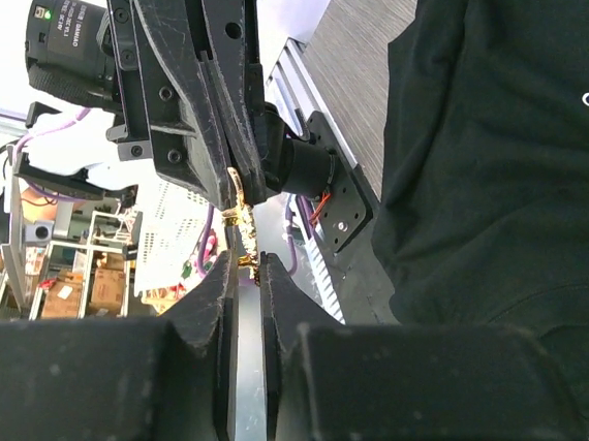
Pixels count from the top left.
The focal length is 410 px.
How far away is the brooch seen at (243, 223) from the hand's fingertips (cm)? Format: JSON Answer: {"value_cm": 1.7}
